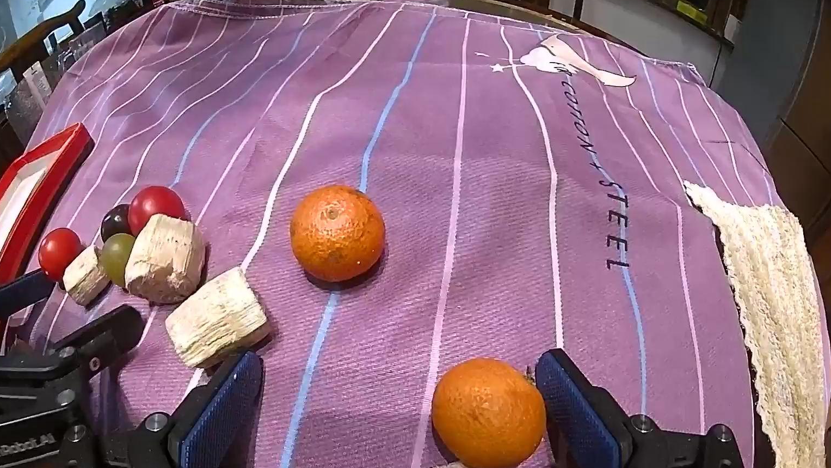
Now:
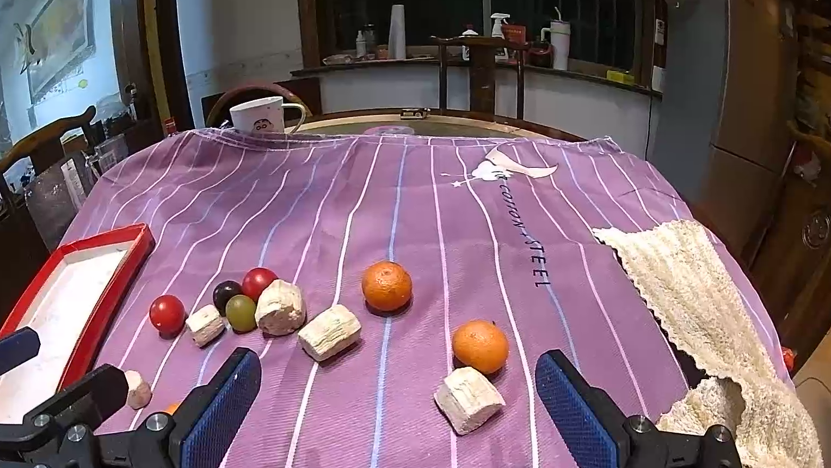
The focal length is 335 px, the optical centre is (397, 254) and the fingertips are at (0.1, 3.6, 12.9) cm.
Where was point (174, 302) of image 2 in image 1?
[69, 238]
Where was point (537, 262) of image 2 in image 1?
[615, 222]
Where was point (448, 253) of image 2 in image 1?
[466, 180]
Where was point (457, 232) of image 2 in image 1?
[489, 144]
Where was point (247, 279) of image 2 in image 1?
[134, 206]
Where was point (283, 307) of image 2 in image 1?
[153, 270]
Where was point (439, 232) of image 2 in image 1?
[458, 139]
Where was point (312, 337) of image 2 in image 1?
[178, 335]
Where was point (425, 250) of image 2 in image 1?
[428, 168]
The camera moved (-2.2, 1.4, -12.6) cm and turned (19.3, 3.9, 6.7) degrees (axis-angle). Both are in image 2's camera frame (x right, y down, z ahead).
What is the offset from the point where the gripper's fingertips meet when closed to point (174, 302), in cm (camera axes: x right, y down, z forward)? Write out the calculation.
Same point in image 1: (69, 238)
Lens distortion: too large to triangulate
Estimated depth ≈ 22.6 cm
Right of the camera ≈ -18.1 cm
Down from the camera ≈ 3.8 cm
From the fingertips = (right, down, depth) - fingertips = (-18.1, 3.8, 22.6) - (0.1, 3.6, 12.9) = (-18.2, 0.2, 9.7) cm
Between the fingers? no
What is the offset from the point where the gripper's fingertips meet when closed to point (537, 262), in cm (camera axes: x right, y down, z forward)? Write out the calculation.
Same point in image 1: (615, 222)
Lens distortion: too large to triangulate
Estimated depth ≈ 27.2 cm
Right of the camera ≈ 12.1 cm
Down from the camera ≈ 0.7 cm
From the fingertips = (right, down, depth) - fingertips = (12.1, 0.7, 27.2) - (0.1, 3.6, 12.9) = (12.0, -2.9, 14.3) cm
Between the fingers? no
